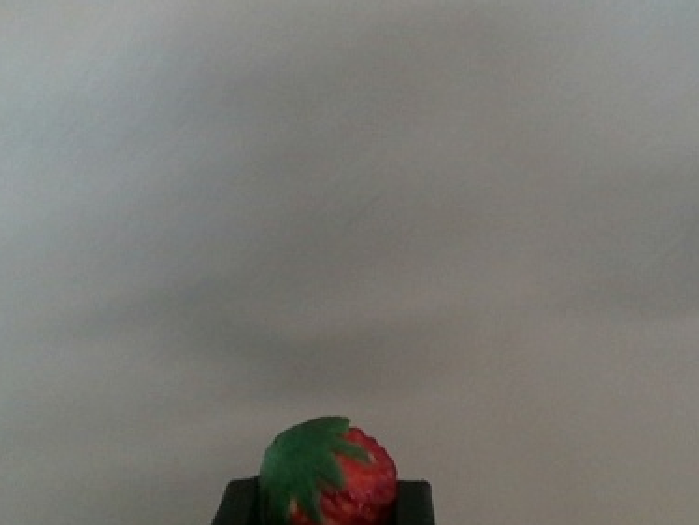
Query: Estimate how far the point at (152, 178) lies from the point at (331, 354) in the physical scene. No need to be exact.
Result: about 9 centimeters
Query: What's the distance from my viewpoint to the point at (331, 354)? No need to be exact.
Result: about 28 centimeters
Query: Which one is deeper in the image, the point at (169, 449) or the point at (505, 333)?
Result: the point at (169, 449)
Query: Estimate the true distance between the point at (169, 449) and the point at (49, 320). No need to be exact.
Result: about 7 centimeters
